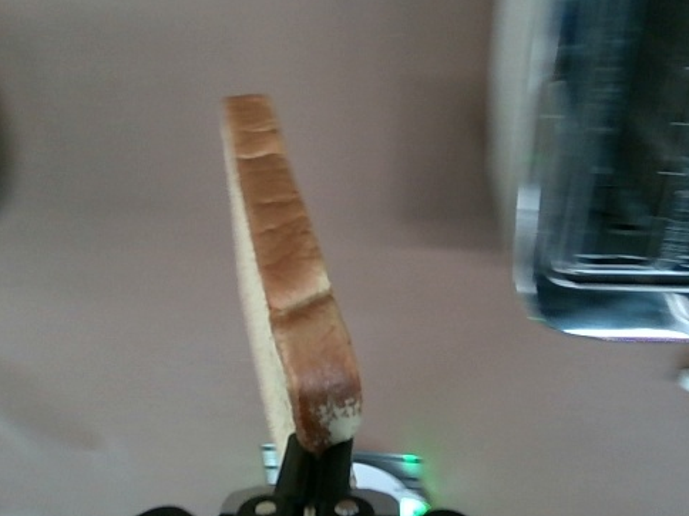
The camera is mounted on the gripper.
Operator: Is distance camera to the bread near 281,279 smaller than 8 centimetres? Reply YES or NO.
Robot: NO
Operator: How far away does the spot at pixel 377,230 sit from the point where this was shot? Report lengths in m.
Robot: Around 0.495 metres.
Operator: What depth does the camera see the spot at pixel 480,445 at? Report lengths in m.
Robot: The spot at pixel 480,445 sits about 0.638 metres away.
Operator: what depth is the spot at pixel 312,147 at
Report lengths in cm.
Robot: It's about 45.9 centimetres away.
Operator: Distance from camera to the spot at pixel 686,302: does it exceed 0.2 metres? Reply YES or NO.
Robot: YES
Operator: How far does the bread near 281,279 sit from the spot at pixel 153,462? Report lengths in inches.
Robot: 27.1 inches
